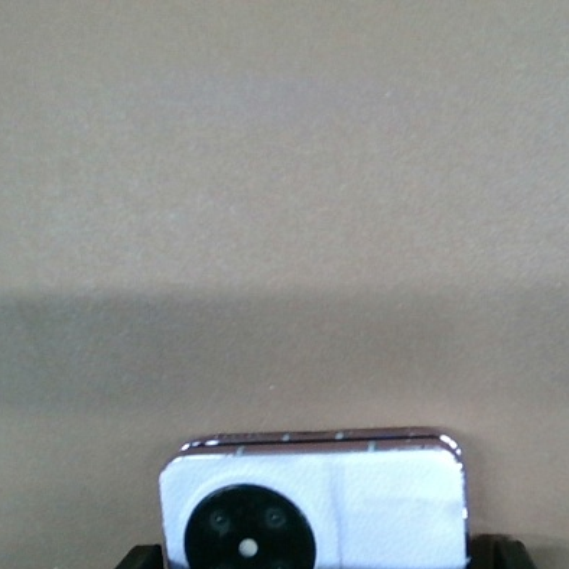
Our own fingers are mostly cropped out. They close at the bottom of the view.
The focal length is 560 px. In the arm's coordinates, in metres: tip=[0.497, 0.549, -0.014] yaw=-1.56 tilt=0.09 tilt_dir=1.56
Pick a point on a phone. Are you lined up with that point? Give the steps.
Phone: at (316, 545)
Going straight down, the gripper lands at: (330, 552)
Gap right in the image ≈ 0.001 m
Gap up in the image ≈ 0.018 m
Image right, in the arm's axes = (cos(yaw), sin(yaw)) = (cos(-1.56), sin(-1.56)) = (0.011, -1.000)
Image up, in the arm's axes = (-sin(yaw), cos(yaw)) = (1.000, 0.011)
Move = gap right * image right + gap up * image up = 0.001 * (0.011, -1.000) + 0.018 * (1.000, 0.011) = (0.018, -0.001) m
New position = tip + move = (0.497, 0.549) + (0.018, -0.001) = (0.515, 0.548) m
Distance to move = sqrt(0.018^2 + (-0.001)^2) = 0.018 m
Lined up (within 0.02 m)? 0.018 < 0.02, so yes
